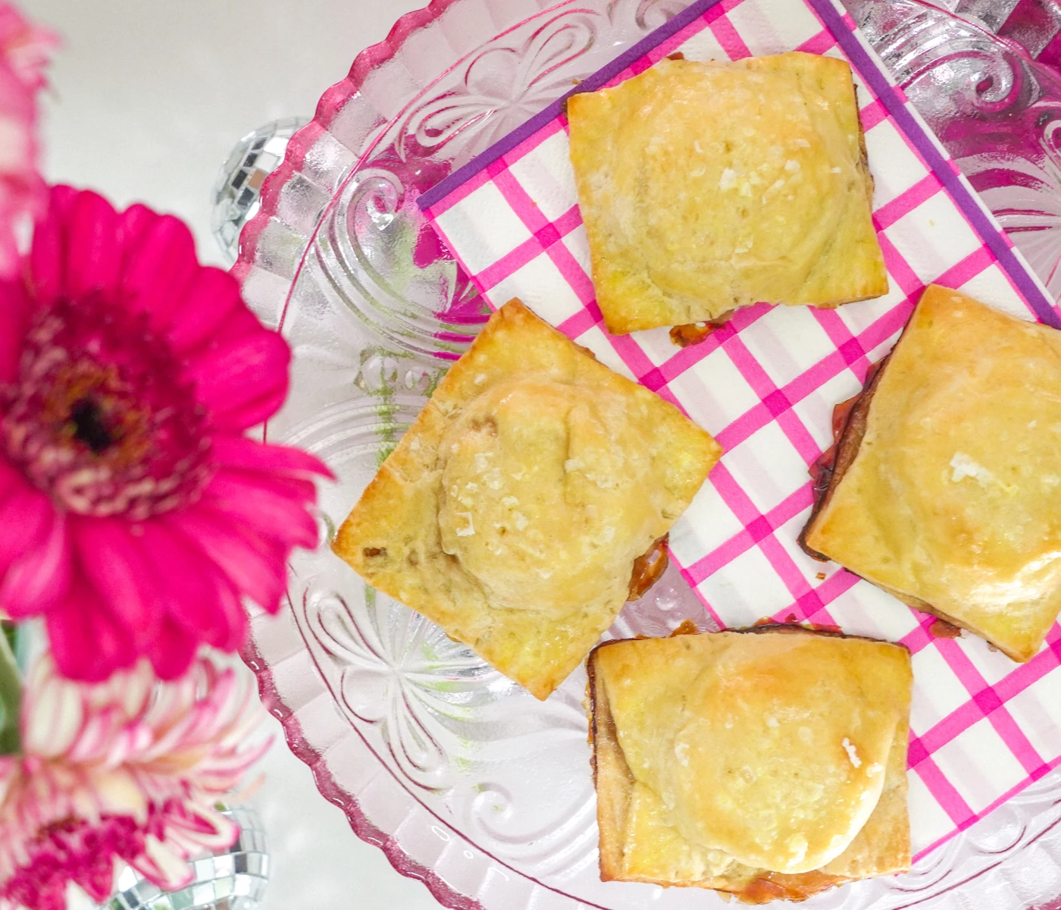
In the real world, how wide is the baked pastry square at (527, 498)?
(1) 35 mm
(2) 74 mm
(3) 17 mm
2
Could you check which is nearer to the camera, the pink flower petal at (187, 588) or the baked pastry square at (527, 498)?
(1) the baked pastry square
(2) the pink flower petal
2
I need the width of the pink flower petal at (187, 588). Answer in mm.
11 mm
